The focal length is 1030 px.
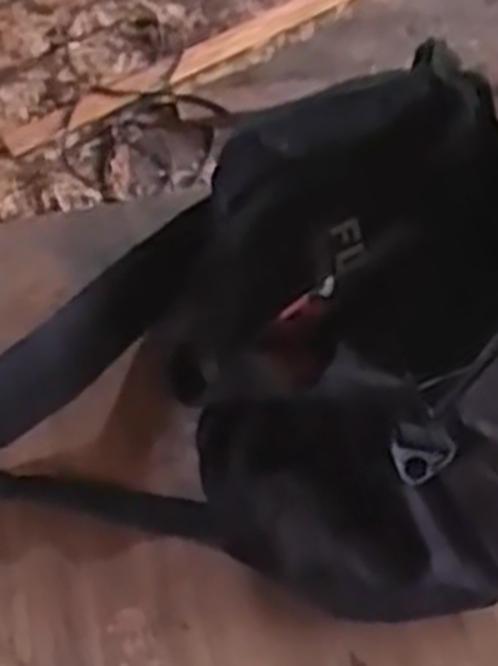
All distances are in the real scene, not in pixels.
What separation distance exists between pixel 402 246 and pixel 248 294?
0.344 ft

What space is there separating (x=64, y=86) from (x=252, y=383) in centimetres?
129.6

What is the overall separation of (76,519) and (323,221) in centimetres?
25.5

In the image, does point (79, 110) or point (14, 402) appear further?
point (79, 110)

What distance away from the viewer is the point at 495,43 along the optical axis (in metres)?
2.025

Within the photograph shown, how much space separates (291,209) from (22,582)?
29.7cm

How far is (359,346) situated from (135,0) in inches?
56.72

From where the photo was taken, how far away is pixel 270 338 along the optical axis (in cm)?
66.1

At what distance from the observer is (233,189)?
0.717 meters

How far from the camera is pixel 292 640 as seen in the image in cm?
60.7

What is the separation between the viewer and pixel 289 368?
660 mm

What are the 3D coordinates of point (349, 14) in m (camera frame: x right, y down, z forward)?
(0.189, -0.590, 2.038)

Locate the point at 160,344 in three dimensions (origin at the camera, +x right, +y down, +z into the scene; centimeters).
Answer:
(-5.9, 0.9, 69.5)

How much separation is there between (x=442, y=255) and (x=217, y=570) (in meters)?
0.248

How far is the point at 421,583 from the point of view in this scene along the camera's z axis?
0.588 meters

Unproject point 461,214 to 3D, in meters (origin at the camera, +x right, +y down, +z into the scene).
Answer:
(0.136, -0.074, 0.675)

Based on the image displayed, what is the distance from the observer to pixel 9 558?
2.059ft

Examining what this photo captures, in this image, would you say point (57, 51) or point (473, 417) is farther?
point (57, 51)

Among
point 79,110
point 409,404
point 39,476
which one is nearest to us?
point 409,404

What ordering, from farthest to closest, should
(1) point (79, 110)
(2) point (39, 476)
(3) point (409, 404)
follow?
(1) point (79, 110) → (2) point (39, 476) → (3) point (409, 404)

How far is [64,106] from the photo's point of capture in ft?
5.898

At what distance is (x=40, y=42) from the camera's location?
1.872 m

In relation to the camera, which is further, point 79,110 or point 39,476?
point 79,110
